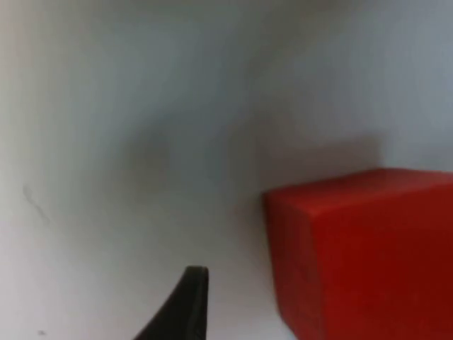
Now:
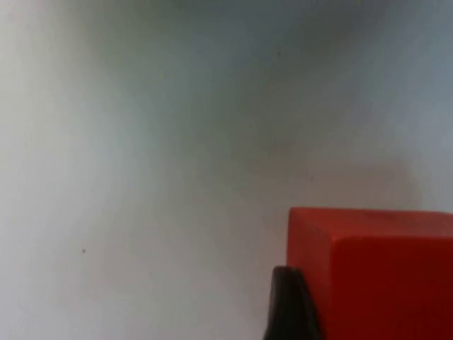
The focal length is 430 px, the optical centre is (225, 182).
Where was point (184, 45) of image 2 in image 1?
[217, 37]
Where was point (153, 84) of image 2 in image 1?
[189, 69]
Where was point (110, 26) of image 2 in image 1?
[156, 17]
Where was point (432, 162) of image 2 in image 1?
[418, 150]
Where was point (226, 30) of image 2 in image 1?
[253, 26]
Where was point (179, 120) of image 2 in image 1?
[209, 101]
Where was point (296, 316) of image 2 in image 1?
on the gripper
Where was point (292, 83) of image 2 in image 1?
[305, 75]
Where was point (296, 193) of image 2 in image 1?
[302, 168]
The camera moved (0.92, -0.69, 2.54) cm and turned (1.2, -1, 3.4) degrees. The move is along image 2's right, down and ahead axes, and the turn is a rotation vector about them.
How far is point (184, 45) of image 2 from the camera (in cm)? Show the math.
In image 1: (217, 37)
Lens distortion: small
Corrected for the turn = (217, 37) rotated by (-1.2, 1, -3.4) degrees = (216, 48)
Parallax in x = 216 - 184 = 32 px
Pixels from centre = 216 - 225 = -9 px
Depth = (focal length * move right - pixels from centre * move ahead) / parallax = (430 * 0.92 - (-9) * 2.54) / 32 = (395.6 - (-22.86)) / 32 = 418.46 / 32 = 13.1 cm
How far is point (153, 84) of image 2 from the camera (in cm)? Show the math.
In image 1: (189, 69)
Lens distortion: small
Corrected for the turn = (189, 69) rotated by (-1.2, 1, -3.4) degrees = (190, 81)
Parallax in x = 190 - 153 = 37 px
Pixels from centre = 190 - 225 = -35 px
Depth = (focal length * move right - pixels from centre * move ahead) / parallax = (430 * 0.92 - (-35) * 2.54) / 37 = (395.6 - (-88.9)) / 37 = 484.5 / 37 = 13.1 cm
